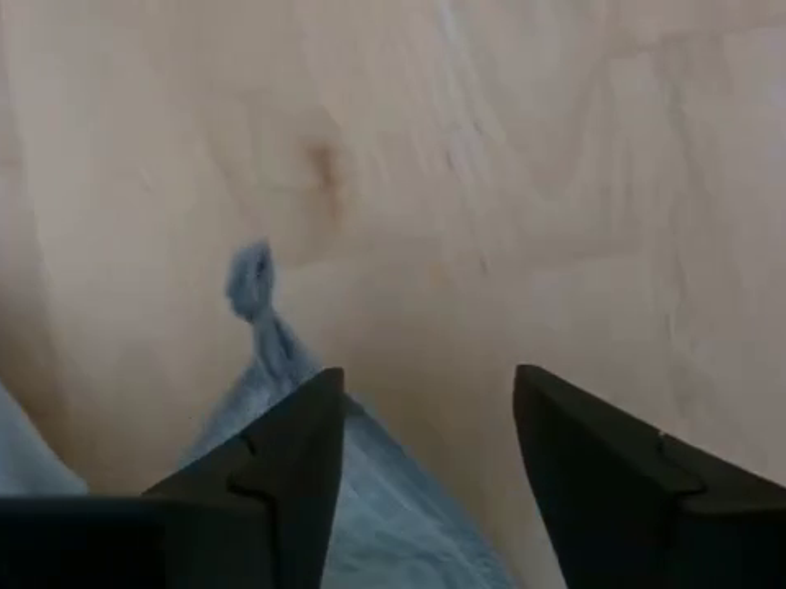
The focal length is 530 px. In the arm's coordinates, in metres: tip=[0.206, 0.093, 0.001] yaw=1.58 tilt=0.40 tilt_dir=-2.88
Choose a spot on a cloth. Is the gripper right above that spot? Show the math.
Cloth: pixel (410, 542)
Spot straight below the gripper: (430, 376)
Error right in the picture ≈ -0.004 m
Error up in the picture ≈ -0.039 m
Picture right, in the arm's axes = (cos(yaw), sin(yaw)) = (cos(1.58), sin(1.58)) = (-0.009, 1.000)
Picture up, in the arm's axes = (-sin(yaw), cos(yaw)) = (-1.000, -0.009)
Move = error right · picture right + error up · picture up = -0.004 · (-0.009, 1.000) + (-0.039) · (-1.000, -0.009) = (0.039, -0.004) m
Goal = tip + move = (0.206, 0.093) + (0.039, -0.004) = (0.245, 0.089) m
Distance to move = √(0.039² + (-0.004)²) = 0.039 m
Lined up (within 0.02 m)? 0.039 ≥ 0.02, so no
